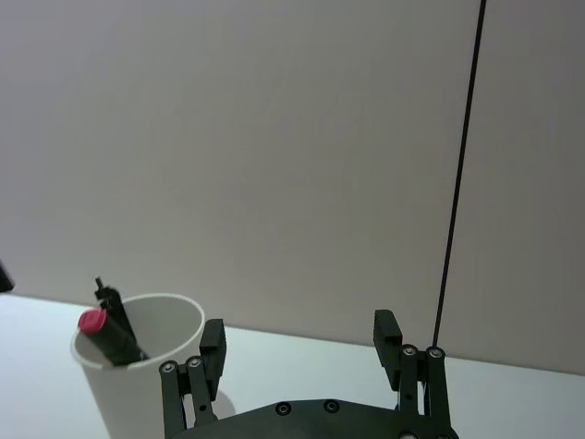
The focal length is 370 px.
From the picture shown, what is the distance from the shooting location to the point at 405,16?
0.924 feet

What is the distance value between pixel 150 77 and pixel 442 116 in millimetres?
275

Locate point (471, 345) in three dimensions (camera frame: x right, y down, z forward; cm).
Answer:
(18.7, 13.2, 37.9)

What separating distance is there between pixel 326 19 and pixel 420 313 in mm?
295

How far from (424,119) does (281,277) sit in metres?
0.218

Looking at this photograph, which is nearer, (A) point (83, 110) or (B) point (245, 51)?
(B) point (245, 51)

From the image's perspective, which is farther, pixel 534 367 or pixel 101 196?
pixel 101 196

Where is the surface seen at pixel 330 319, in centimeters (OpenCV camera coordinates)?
(4.3, 11.3, 41.1)

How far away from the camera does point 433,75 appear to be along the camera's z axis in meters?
0.292

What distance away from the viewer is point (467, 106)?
0.295 meters

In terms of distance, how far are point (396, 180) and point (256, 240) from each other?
16.0 cm

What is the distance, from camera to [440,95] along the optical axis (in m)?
0.297

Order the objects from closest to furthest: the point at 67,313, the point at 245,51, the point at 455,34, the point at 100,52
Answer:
the point at 455,34, the point at 245,51, the point at 100,52, the point at 67,313

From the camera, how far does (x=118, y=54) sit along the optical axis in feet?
1.160

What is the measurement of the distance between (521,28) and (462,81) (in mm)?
50

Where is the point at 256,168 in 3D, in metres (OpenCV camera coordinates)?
(-0.036, -0.051, 0.363)

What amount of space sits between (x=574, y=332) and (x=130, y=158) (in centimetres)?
48.1

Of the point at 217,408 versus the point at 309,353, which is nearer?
the point at 217,408

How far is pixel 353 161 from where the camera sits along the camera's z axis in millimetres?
336

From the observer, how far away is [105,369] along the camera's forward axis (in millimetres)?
218

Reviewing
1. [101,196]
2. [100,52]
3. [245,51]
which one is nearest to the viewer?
[245,51]

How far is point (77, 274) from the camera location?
485 millimetres

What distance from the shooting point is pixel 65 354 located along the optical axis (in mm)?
405
